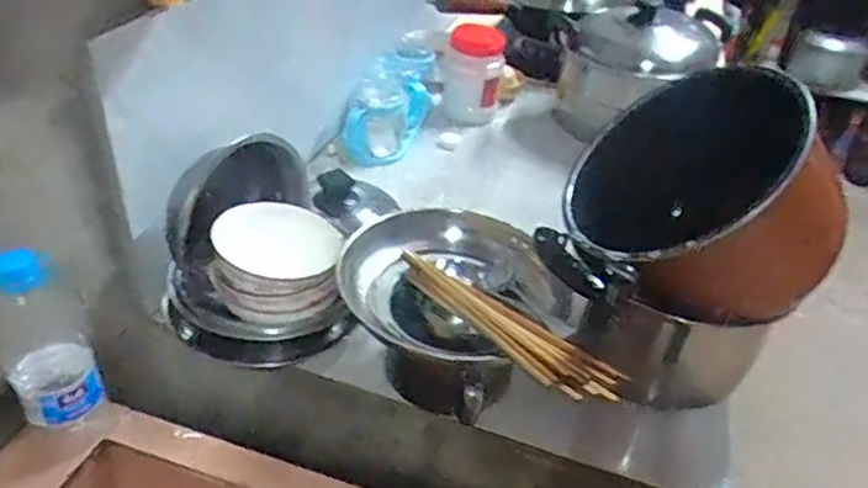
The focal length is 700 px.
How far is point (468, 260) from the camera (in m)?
0.624
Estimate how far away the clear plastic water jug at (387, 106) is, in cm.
112.3
